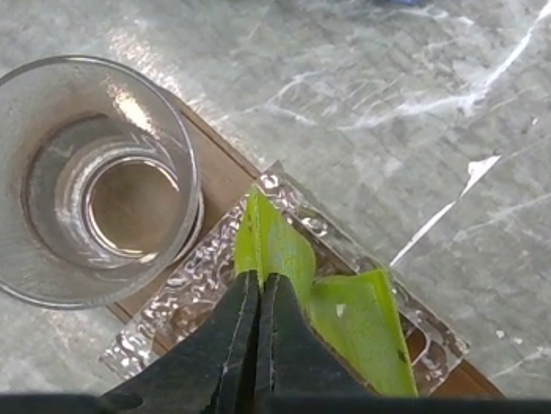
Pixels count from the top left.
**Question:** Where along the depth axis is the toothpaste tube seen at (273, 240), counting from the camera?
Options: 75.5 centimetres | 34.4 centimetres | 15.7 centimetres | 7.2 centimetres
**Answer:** 15.7 centimetres

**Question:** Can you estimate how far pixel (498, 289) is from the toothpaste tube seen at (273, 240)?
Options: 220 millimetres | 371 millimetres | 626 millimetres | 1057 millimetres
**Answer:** 220 millimetres

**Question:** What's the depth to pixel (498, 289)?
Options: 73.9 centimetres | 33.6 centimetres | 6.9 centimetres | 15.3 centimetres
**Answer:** 33.6 centimetres

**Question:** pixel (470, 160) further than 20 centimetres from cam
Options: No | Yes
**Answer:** Yes

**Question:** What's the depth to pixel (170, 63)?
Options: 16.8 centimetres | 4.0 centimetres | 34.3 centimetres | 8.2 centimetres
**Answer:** 34.3 centimetres

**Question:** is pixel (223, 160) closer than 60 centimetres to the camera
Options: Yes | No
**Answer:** Yes

